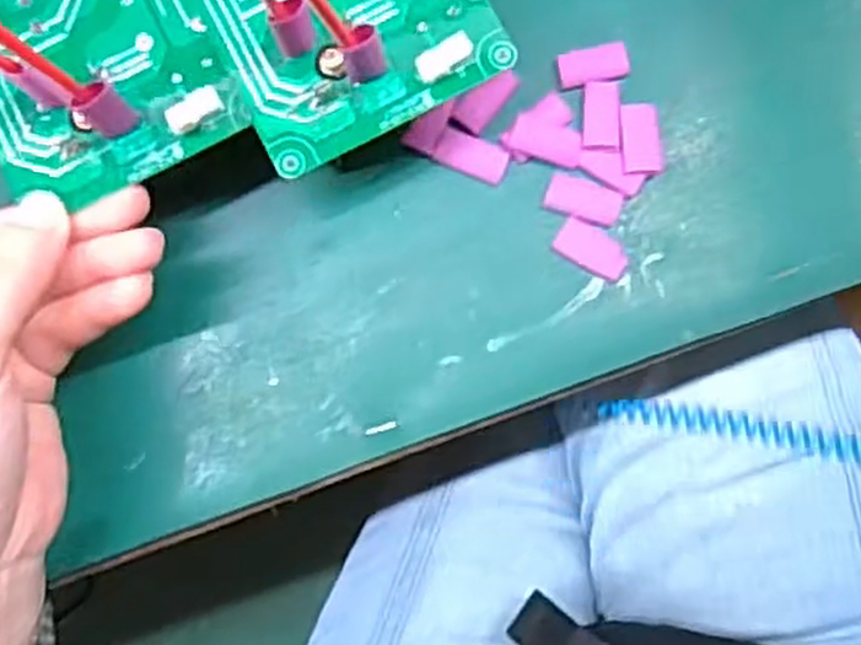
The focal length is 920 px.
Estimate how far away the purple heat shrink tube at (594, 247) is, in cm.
31.1
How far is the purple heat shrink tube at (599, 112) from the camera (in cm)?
31.7
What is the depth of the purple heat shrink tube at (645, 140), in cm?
31.8
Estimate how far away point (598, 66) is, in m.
0.322
